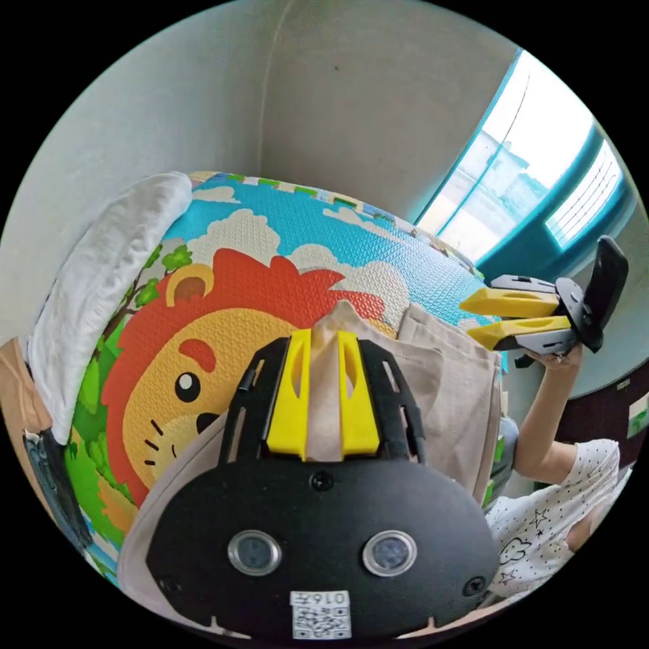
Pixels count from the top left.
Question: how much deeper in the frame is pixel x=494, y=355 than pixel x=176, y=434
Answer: 138 mm.

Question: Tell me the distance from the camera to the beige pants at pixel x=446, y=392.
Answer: 253 mm.

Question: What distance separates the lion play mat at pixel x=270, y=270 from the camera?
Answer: 272 mm.

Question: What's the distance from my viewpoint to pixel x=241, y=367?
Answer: 208 mm.

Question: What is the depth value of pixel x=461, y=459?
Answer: 218 mm.

